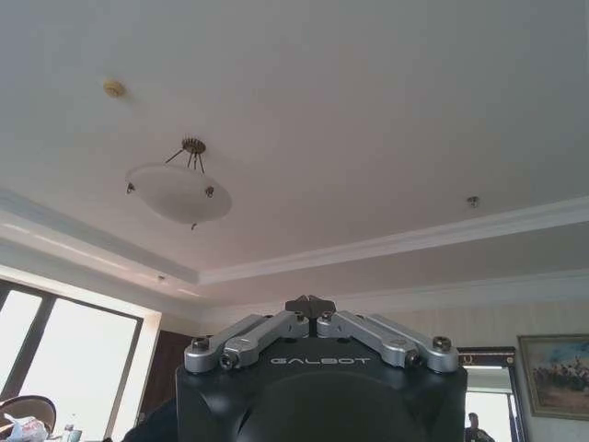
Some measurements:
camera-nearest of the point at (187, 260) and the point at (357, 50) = point at (357, 50)
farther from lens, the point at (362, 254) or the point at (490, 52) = point at (362, 254)
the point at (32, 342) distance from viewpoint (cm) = 395
